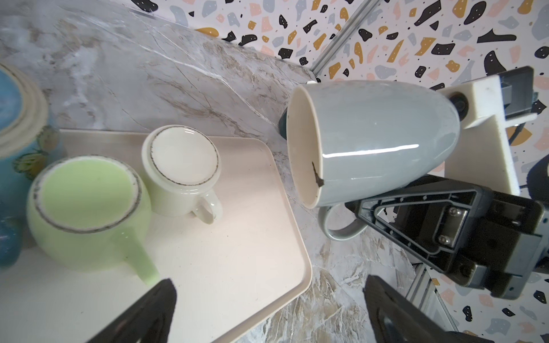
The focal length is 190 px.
Which sideways nudge to the white mug near 180,155 is the risky one with the green mug near 88,203 nearby, right or left from the camera's view?
(1) right
(2) left
(2)
If you cut the photo vertically between the white mug near 180,155 and the grey mug near 370,133, would the grey mug near 370,133 be on the left-hand piece?
(1) no
(2) yes
(1)
Pushing the green mug near 88,203 rightward: does that bring it nearer the image centre?
(1) no
(2) yes
(2)
Would a stick that only spans the distance from the camera to the grey mug near 370,133 be long enough to touch the white mug near 180,155 from the camera?
(1) no
(2) yes
(1)
Which would a lidar pulse from the camera bounce back from later: the white mug near 180,155 or the grey mug near 370,133?
(1) the white mug
(2) the grey mug
(1)
